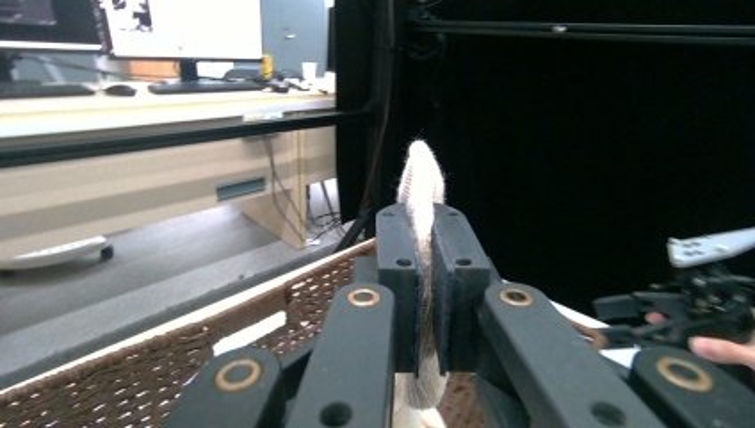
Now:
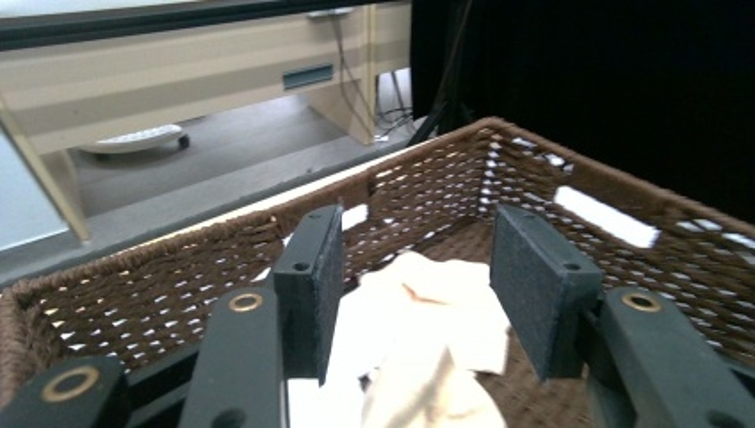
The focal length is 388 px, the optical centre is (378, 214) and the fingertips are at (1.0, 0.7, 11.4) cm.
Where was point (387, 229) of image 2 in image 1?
[303, 330]
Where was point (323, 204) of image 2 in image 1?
[247, 313]
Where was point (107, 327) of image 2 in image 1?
out of view
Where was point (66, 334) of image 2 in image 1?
out of view
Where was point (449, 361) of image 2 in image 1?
out of view
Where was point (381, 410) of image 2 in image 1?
out of view
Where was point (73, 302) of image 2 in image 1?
[21, 415]
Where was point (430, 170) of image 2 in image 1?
[337, 279]
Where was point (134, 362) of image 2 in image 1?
out of view
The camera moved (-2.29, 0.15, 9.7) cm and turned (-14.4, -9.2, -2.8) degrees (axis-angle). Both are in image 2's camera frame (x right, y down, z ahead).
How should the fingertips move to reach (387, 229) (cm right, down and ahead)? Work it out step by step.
Same point in image 1: (303, 330)
Lens distortion: small
Without the rotation = (303, 330) rotated by (14.4, 9.2, 2.8) degrees = (365, 226)
Parallax in x = 365 - 387 = -22 px
Pixels from centre = 365 - 378 = -13 px
Depth = (focal length * move right - pixels from centre * move ahead) / parallax = (388 * (-2.29) - (-13) * 9.7) / (-22) = (-888.52 - (-126.1)) / (-22) = -762.42 / (-22) = 34.7 cm
Right of the camera = (x - centre x) * depth / focal length = (387 - 378) * 34.7 / 388 = 0.8 cm
Down from the camera = (y - centre y) * depth / focal length = (229 - 214) * 34.7 / 388 = 1.3 cm
From the fingertips = (right, down, depth) - fingertips = (0.8, 1.3, 34.7) - (1.0, 0.7, 11.4) = (-0.2, 0.6, 23.3) cm
Would the fingertips close on that exact spot? no
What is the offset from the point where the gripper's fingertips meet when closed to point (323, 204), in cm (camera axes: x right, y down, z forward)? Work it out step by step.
Same point in image 1: (247, 313)
Lens distortion: small
Without the rotation = (247, 313) rotated by (14.4, 9.2, 2.8) degrees = (314, 207)
Parallax in x = 314 - 323 = -9 px, too small to triangulate
Depth ≈ 29.7 cm
Right of the camera = (x - centre x) * depth / focal length = (323 - 378) * 29.7 / 388 = -4.2 cm
Down from the camera = (y - centre y) * depth / focal length = (204 - 214) * 29.7 / 388 = -0.8 cm
From the fingertips = (right, down, depth) - fingertips = (-4.2, -0.8, 29.7) - (1.0, 0.7, 11.4) = (-5.2, -1.5, 18.3) cm
Would the fingertips close on that exact spot? no
